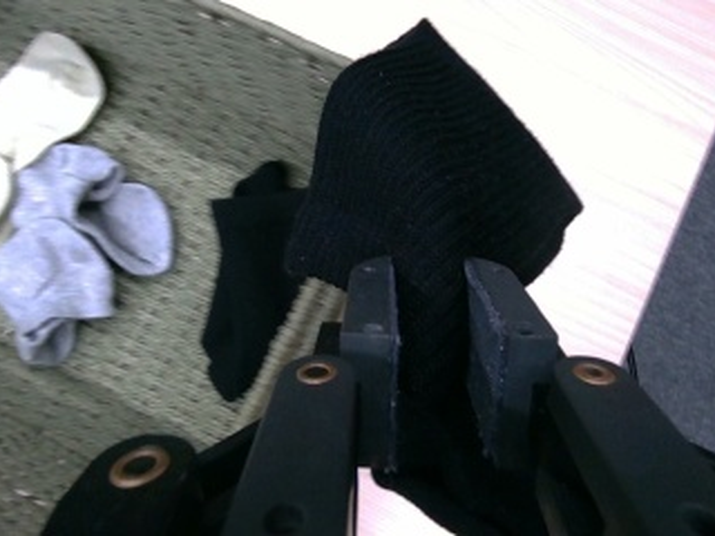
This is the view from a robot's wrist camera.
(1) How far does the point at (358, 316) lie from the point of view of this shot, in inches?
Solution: 3 inches
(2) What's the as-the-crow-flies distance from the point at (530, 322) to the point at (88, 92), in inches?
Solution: 14 inches
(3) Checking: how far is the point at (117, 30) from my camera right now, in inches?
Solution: 12 inches
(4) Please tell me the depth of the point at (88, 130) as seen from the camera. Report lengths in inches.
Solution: 14 inches
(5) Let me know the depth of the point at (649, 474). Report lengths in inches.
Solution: 2 inches
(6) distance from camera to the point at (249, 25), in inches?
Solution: 9 inches
